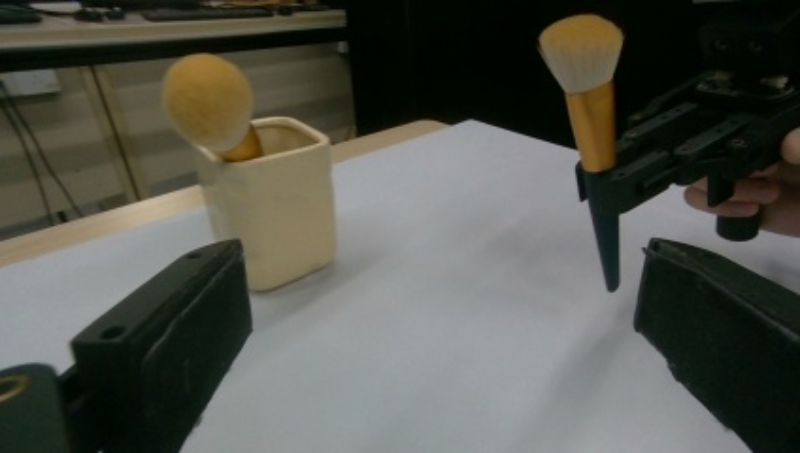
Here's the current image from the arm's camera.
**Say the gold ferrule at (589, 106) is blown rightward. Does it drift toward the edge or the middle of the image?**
the edge

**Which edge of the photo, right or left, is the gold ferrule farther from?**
left

